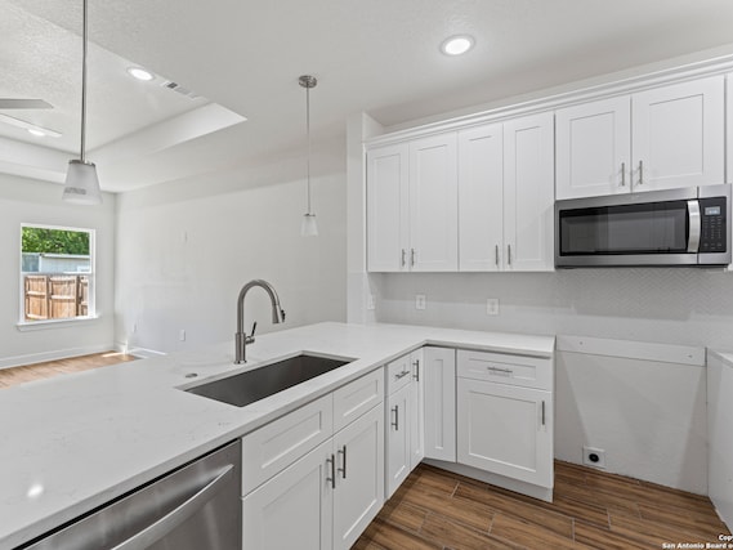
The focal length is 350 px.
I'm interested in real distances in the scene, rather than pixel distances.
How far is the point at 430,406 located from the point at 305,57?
2.37 metres

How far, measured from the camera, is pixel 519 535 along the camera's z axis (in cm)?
179

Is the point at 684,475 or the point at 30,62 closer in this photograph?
the point at 684,475

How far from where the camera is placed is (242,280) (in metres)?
4.20

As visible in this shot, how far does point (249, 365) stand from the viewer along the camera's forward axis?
162 cm

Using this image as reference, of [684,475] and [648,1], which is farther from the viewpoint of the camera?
[684,475]

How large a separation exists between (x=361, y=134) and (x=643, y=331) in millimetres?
2452

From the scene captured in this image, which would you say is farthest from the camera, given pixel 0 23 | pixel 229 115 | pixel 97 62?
pixel 229 115

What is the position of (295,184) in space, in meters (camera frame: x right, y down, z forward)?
(-0.78, -0.98, 3.75)

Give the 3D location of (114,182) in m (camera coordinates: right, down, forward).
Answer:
(-3.74, -1.37, 5.04)

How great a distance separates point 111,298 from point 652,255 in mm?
7149

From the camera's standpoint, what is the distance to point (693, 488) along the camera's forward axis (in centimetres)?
211

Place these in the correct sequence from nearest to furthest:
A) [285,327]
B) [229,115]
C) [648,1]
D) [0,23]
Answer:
[648,1] < [0,23] < [229,115] < [285,327]

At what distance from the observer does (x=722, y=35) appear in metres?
1.99

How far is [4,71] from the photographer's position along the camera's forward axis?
2630mm

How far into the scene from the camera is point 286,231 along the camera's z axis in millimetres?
3834

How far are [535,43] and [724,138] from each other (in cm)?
110

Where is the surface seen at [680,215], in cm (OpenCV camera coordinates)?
(166, -31, 185)

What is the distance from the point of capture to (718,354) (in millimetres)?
1956

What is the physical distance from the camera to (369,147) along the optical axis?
2.86 m

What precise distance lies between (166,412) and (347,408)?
0.72 m

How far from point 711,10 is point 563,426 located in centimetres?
255
